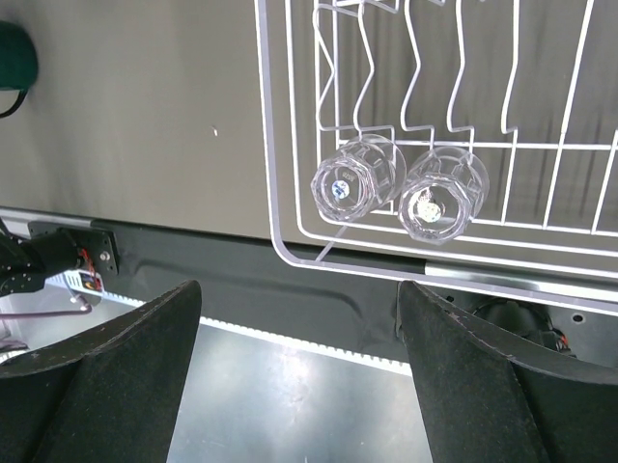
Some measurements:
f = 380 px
The scene depth at the dish rack at <269, 145> is 0.266 meters.
The camera is separated from the dark green cup at <14, 58> by 0.471 meters.
Of the spot at <195, 163> and the spot at <23, 162>, the more distant from the viewpoint is the spot at <23, 162>.
The real-world distance between the spot at <509, 422> and the dark green cup at <14, 58> is approximately 0.626 meters.
